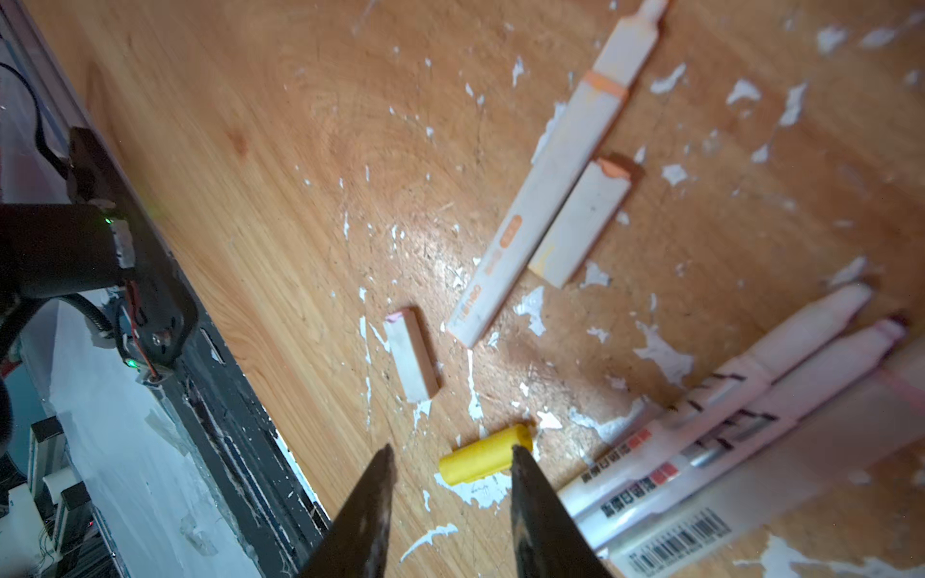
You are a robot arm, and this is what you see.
> depth from camera for the grey cap seen at column 412, row 357
Answer in a sentence.
Looking through the camera, the grey cap seen at column 412, row 357 is about 13.9 centimetres away.
> Is the orange-banded pen seen at column 545, row 170 or is the yellow cap seen at column 483, row 457 the farther one from the camera? Answer in a sentence.
As for the orange-banded pen seen at column 545, row 170 and the yellow cap seen at column 483, row 457, the farther away is the yellow cap.
> how far away is the pale cap seen at column 580, row 224 from the camera in this shot
Answer in a sentence.
In camera coordinates, the pale cap seen at column 580, row 224 has a depth of 10.0 centimetres.
> Is the breadth of the grey cap seen at column 412, row 357 smaller than 3 centimetres?
yes
> width check, the pale cap seen at column 580, row 224 vs 3 centimetres: is it wider
no
> Measure the grey cap seen at column 412, row 357 for me, longest side. Answer in a sentence.
Physically, the grey cap seen at column 412, row 357 is about 3.8 centimetres in length.
